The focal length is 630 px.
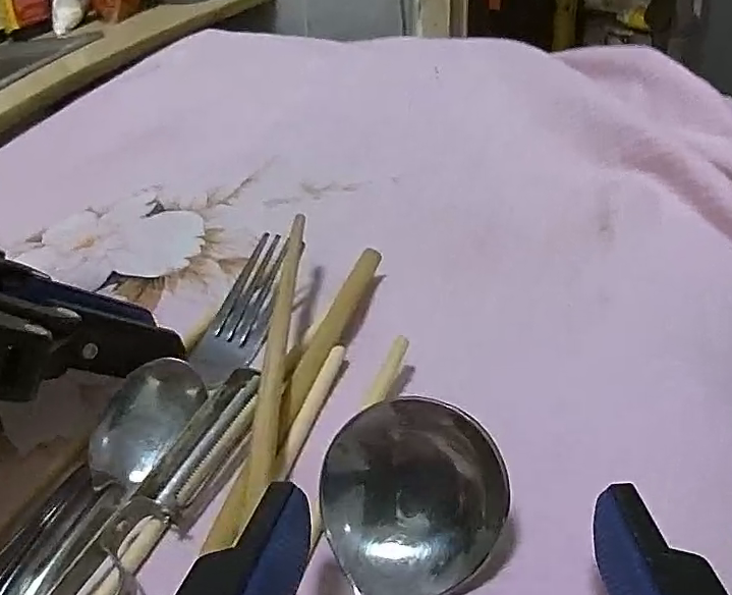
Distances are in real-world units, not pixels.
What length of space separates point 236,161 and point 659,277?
0.219m

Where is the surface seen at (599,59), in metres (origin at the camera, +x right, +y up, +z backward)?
(0.148, 0.158, -0.369)

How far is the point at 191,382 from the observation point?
0.605ft

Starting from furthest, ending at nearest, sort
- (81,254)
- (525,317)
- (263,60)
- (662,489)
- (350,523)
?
(263,60) > (81,254) > (525,317) > (662,489) > (350,523)

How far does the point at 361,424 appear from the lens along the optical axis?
0.136 meters

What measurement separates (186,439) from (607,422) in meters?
0.120

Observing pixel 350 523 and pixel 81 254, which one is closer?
pixel 350 523

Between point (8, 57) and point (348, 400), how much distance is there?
0.798 metres

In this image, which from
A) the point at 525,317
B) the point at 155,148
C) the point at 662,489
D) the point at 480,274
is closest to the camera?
the point at 662,489

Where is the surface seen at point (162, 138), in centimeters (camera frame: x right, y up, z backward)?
(-12.7, 9.8, -36.5)

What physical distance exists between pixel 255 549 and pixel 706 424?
5.42 inches

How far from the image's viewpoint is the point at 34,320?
6.01 inches

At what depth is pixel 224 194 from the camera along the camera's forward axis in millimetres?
300

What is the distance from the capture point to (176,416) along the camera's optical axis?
175 mm

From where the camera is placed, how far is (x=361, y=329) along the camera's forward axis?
0.705 ft

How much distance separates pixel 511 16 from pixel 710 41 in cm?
49.5

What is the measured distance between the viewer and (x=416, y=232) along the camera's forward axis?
25.9 cm

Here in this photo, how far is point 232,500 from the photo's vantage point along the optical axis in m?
0.155

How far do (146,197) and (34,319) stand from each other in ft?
0.544

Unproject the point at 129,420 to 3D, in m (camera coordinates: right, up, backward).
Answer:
(-0.071, -0.035, -0.174)

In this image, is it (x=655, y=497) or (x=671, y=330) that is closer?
(x=655, y=497)

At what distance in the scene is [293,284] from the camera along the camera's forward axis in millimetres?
209

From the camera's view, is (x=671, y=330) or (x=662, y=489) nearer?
(x=662, y=489)
